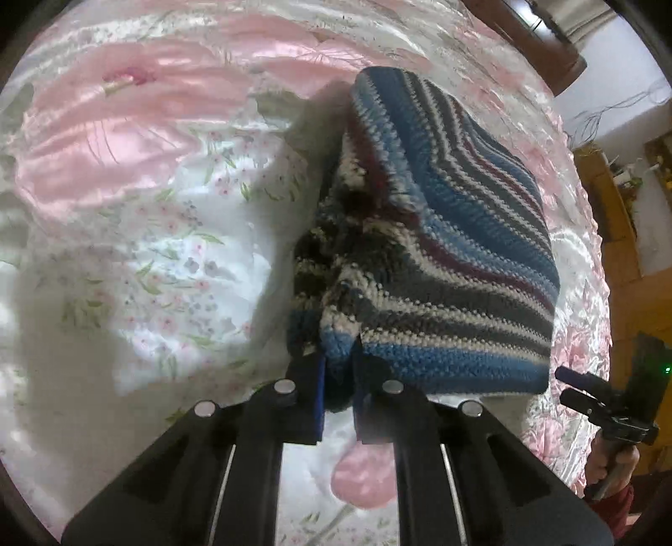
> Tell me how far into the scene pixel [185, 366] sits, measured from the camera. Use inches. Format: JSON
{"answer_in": 3.8}
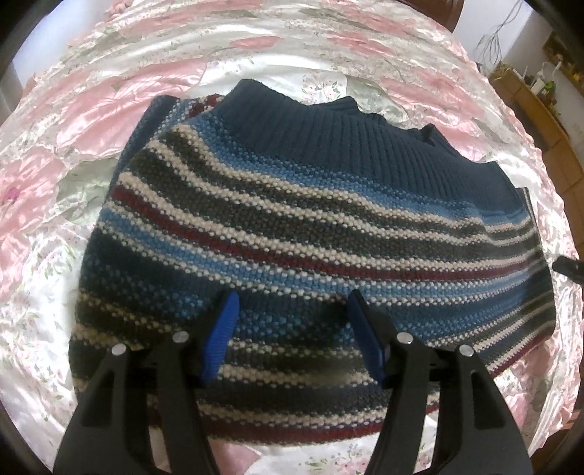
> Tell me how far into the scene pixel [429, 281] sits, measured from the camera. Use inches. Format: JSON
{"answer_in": 5.0}
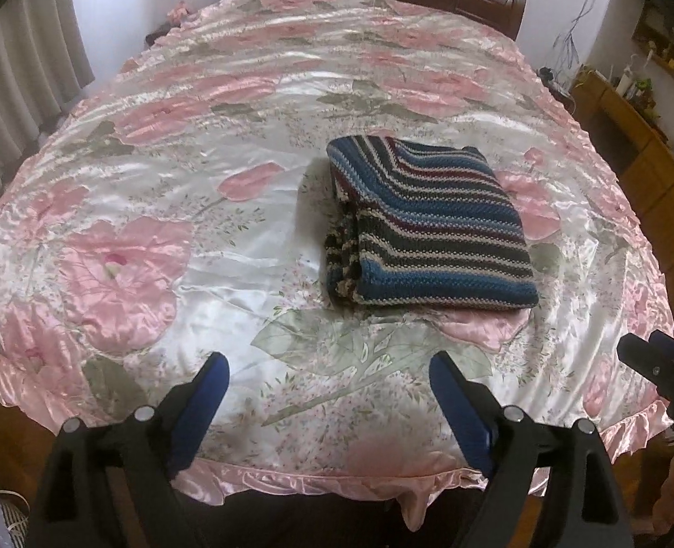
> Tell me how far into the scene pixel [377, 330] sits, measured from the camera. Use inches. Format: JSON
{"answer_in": 11.6}
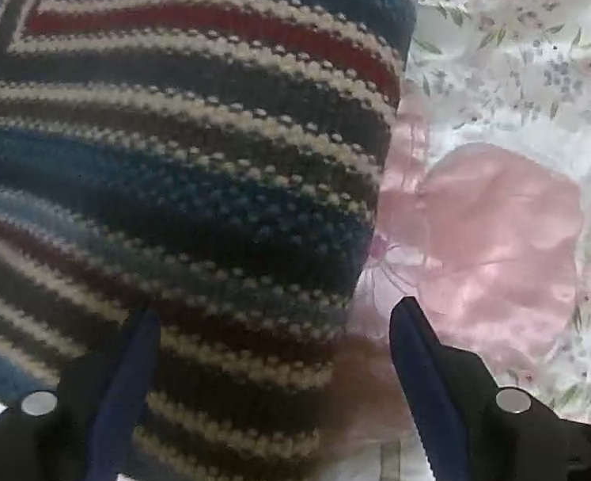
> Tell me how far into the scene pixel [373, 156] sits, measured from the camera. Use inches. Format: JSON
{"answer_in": 6.0}
